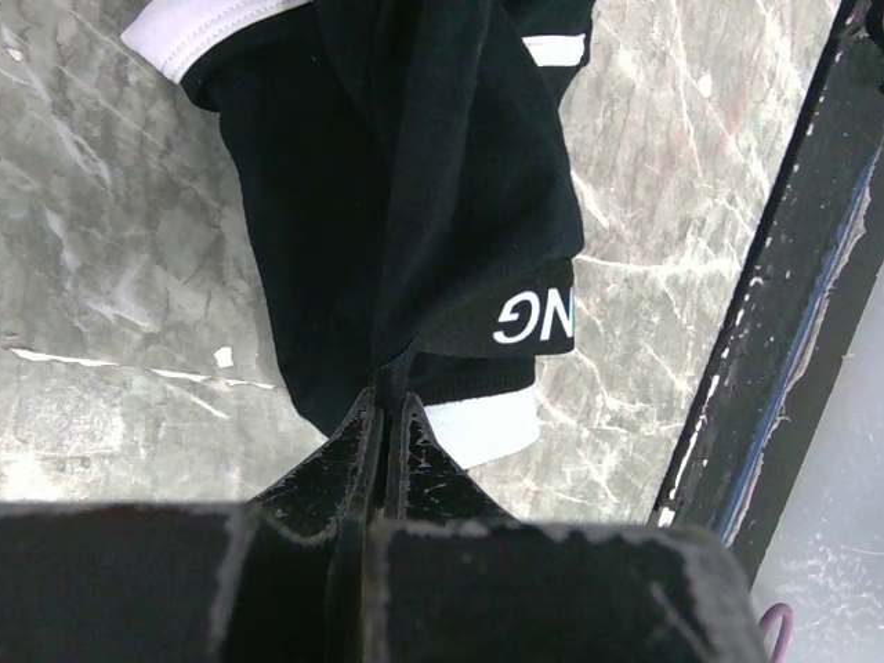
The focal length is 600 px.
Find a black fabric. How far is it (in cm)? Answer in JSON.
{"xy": [383, 100], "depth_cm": 15.5}
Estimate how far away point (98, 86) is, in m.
0.171
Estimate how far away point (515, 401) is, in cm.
18.6
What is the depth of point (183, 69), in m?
0.158
